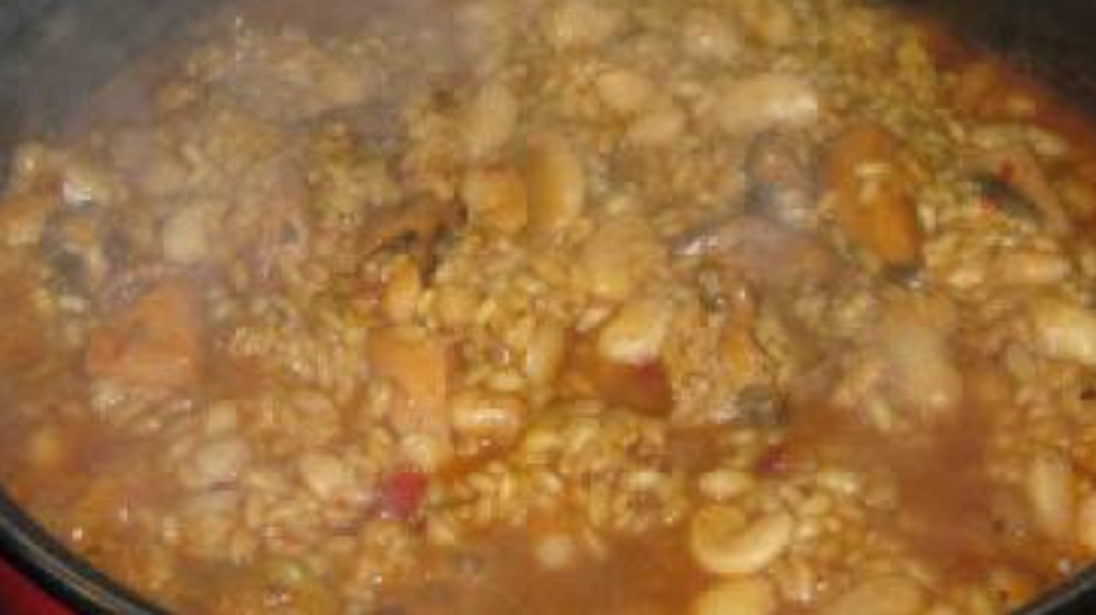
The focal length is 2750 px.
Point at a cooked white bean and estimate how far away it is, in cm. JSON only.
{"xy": [764, 104], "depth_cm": 64.5}
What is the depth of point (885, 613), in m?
0.553
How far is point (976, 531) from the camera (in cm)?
57.6
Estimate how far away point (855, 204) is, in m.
0.625
